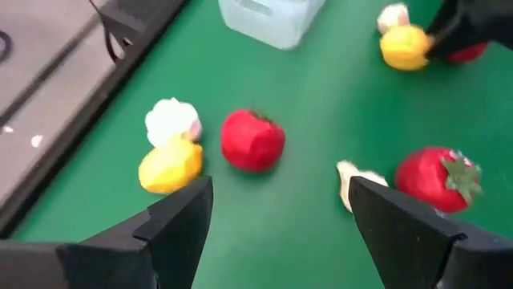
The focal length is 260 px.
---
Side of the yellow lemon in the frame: left.
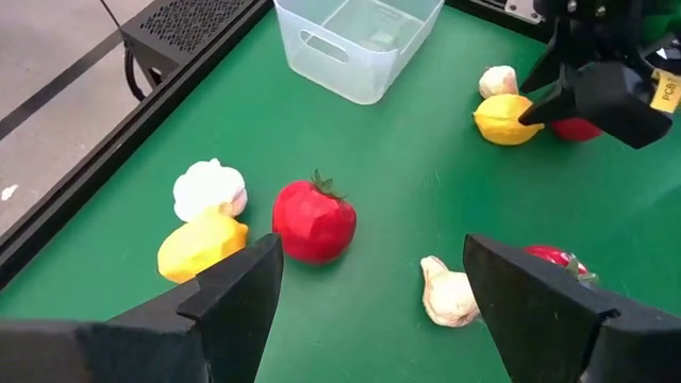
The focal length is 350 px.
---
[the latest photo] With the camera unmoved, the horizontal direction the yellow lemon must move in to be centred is left.
